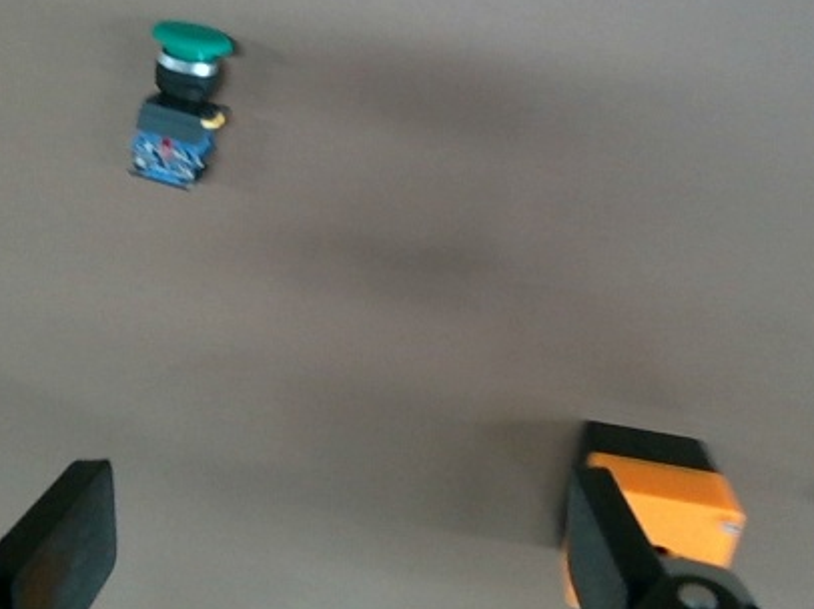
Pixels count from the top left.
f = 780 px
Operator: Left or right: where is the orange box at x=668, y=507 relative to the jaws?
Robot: Right.
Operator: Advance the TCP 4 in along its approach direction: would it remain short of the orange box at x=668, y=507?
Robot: Yes.
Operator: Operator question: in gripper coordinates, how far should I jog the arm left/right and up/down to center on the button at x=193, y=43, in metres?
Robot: Left 0.086 m, up 0.112 m.
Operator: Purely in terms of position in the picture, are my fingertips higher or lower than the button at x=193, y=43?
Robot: Lower.
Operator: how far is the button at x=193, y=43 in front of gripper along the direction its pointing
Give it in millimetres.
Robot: 222 mm.
